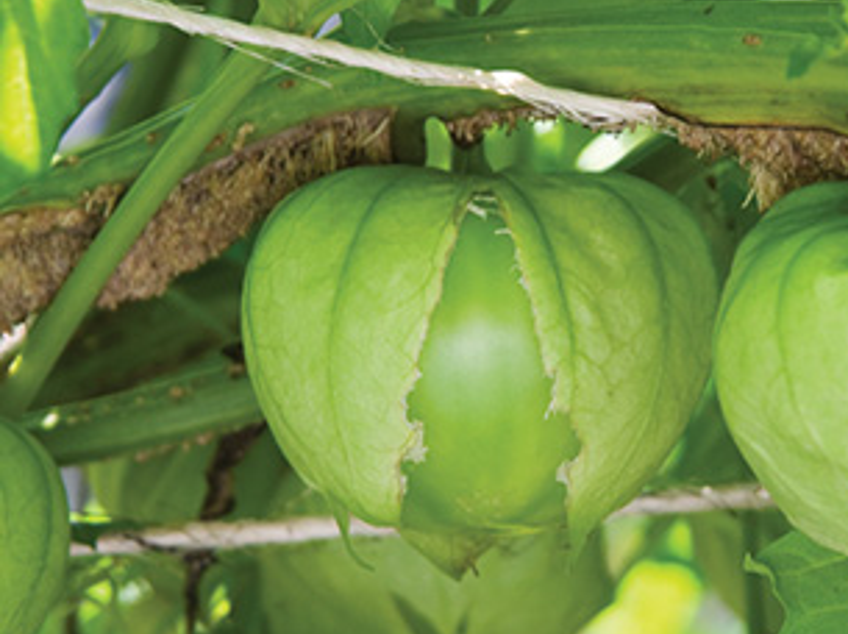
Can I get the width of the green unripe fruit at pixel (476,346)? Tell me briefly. Somewhere near 0.050m.
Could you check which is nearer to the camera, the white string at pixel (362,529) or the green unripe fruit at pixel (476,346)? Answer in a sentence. The green unripe fruit sits closer.
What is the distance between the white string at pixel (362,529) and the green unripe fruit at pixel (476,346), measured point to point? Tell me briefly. 0.099m
